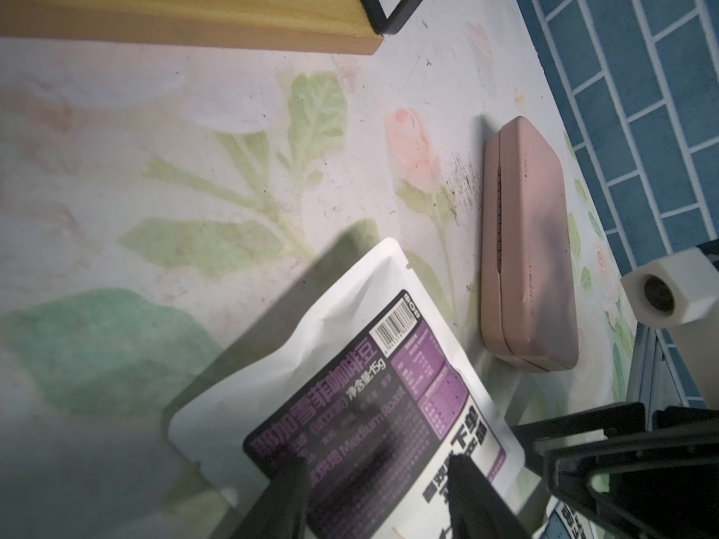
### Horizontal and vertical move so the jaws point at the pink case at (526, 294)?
81 mm to the right, 10 mm up.

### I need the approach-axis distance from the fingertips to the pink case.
Around 84 mm.

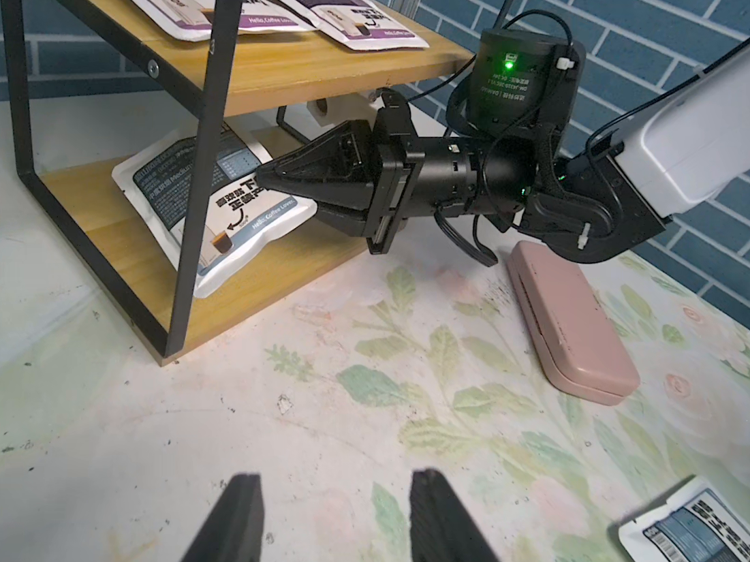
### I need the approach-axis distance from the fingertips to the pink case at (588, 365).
Around 210 mm.

